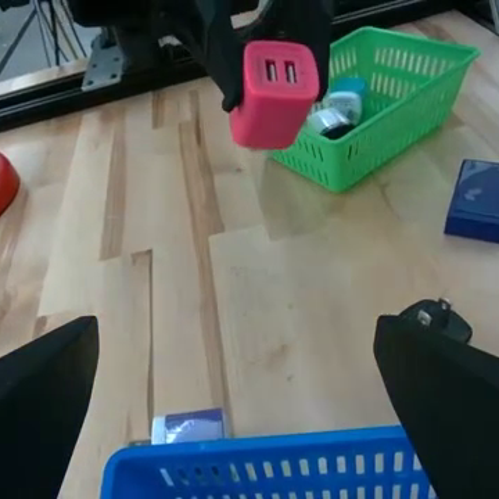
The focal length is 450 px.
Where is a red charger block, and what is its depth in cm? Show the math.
Location: (268, 118)
Endpoints: (264, 149), (287, 42)
Apparent size = sqrt((287 - 264)^2 + (149 - 42)^2) = 109 px
True size: about 4.5 cm
Depth = focal length * true size / apparent size = 450 * 4.5 / 109 = 18.6 cm
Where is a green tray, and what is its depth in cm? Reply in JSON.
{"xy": [412, 68], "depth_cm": 37.8}
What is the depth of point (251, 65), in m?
0.184
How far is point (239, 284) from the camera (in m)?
0.299
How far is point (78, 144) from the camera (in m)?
0.491
